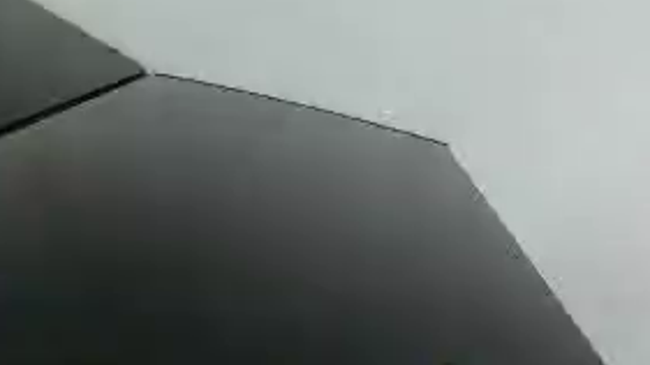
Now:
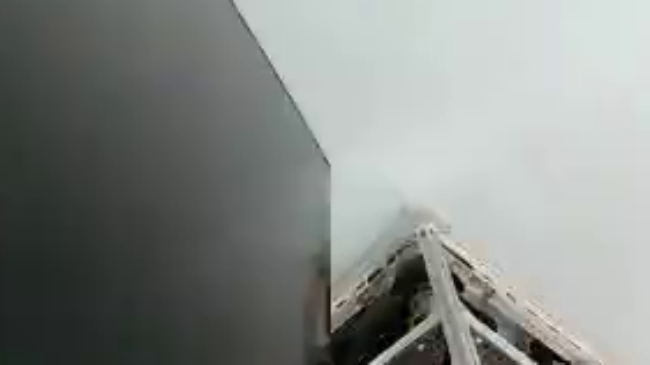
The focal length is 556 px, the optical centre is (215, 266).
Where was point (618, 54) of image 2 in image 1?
[581, 193]
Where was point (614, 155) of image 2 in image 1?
[590, 280]
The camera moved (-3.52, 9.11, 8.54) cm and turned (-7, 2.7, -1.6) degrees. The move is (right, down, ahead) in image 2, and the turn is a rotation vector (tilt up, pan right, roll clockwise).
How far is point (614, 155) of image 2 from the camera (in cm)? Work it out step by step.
In image 1: (590, 280)
Lens distortion: small
With the camera's turn undone = (590, 280) rotated by (7, -2.7, 1.6) degrees = (555, 222)
Parallax in y = 222 - 155 = 67 px
Pixels from centre = 222 - 266 = -44 px
Depth = (focal length * move down - pixels from centre * move ahead) / parallax = (556 * 9.11 - (-44) * 8.54) / 67 = (5065.16 - (-375.76)) / 67 = 5440.92 / 67 = 81.2 cm
